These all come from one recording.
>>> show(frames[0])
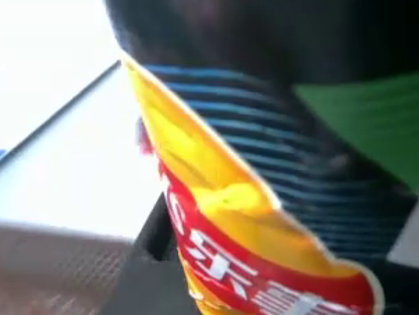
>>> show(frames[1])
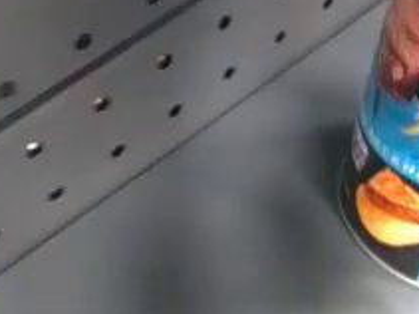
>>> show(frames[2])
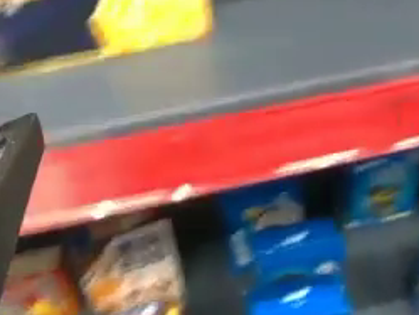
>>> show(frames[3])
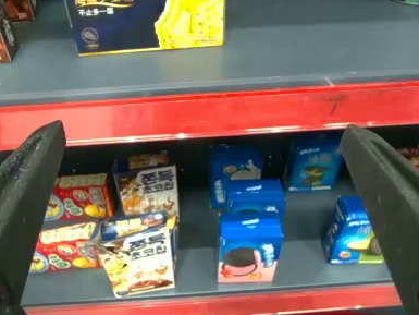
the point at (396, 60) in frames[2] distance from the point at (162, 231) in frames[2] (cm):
31.6
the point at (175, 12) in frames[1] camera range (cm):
19.4
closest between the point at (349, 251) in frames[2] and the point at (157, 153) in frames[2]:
point at (157, 153) in frames[2]
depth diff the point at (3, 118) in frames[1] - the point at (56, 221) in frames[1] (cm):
-3.8
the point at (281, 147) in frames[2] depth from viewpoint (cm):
32.0
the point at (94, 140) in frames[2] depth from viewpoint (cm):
30.1
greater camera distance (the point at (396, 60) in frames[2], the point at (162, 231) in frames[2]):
point at (162, 231) in frames[2]
